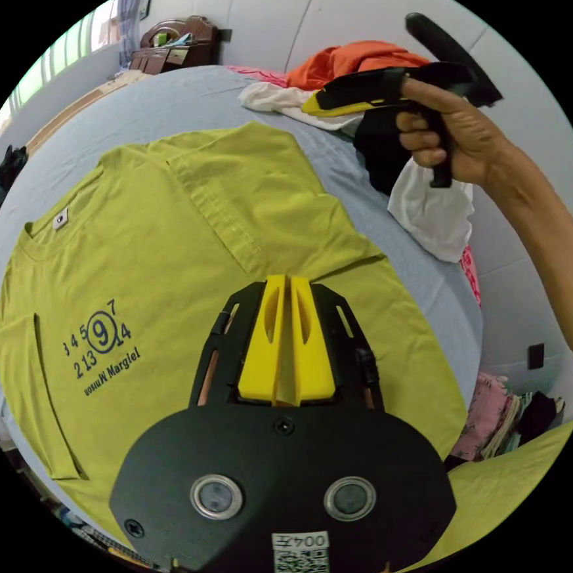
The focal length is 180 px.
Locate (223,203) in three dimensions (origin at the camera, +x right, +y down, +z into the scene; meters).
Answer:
(-0.083, -0.108, 0.219)

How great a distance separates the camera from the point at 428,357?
242mm

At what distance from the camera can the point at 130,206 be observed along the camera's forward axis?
0.18 meters

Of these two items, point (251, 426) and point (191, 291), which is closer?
point (251, 426)

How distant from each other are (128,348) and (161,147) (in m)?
0.32

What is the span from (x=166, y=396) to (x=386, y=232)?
1.296 feet

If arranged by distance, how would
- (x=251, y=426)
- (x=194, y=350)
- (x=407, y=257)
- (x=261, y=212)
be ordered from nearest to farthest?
1. (x=251, y=426)
2. (x=194, y=350)
3. (x=261, y=212)
4. (x=407, y=257)

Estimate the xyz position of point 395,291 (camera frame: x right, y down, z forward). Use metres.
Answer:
(0.167, 0.009, 0.254)

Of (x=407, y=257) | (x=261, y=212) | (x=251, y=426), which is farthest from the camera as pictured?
(x=407, y=257)

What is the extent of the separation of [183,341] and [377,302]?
249 millimetres

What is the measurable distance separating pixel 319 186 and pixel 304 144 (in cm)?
14.0

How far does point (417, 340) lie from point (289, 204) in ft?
0.94

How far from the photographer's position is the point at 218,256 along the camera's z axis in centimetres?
20.2

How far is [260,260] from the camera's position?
0.21 metres

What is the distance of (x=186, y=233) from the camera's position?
0.20 metres

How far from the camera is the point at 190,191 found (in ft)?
0.69

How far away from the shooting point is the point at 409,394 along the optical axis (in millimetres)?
218

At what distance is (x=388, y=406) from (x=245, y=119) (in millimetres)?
589

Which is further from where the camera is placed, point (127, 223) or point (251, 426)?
point (127, 223)

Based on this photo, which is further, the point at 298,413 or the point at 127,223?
the point at 127,223

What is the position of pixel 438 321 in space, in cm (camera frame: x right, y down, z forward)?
(28.3, 6.8, 27.1)

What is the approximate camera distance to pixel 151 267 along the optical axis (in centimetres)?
17.9

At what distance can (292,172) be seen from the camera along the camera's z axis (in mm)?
255
